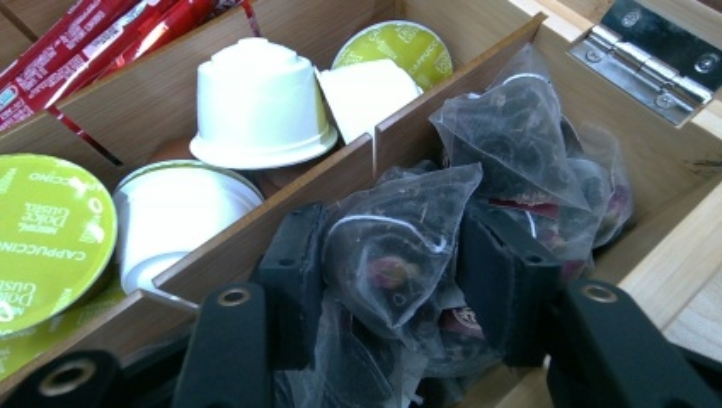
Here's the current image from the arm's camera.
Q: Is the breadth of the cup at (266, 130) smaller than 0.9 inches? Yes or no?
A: No.
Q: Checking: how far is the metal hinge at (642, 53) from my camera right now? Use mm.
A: Close to 110 millimetres.
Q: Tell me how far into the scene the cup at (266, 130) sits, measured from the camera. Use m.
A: The camera is 0.116 metres from the cup at (266, 130).
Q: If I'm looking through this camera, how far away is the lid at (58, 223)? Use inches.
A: Approximately 4.1 inches.
